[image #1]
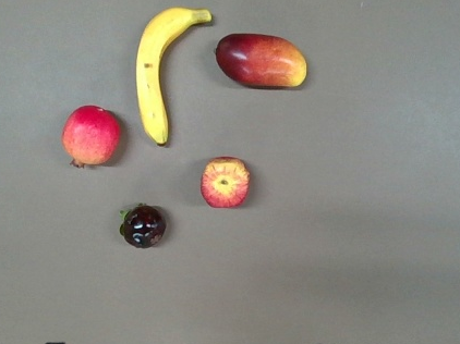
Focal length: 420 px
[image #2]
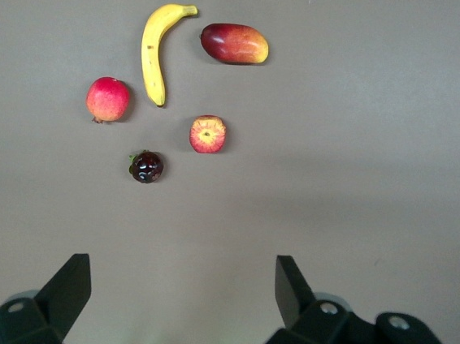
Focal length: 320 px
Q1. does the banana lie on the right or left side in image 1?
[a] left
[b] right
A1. a

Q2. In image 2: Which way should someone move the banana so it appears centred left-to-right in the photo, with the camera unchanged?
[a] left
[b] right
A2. b

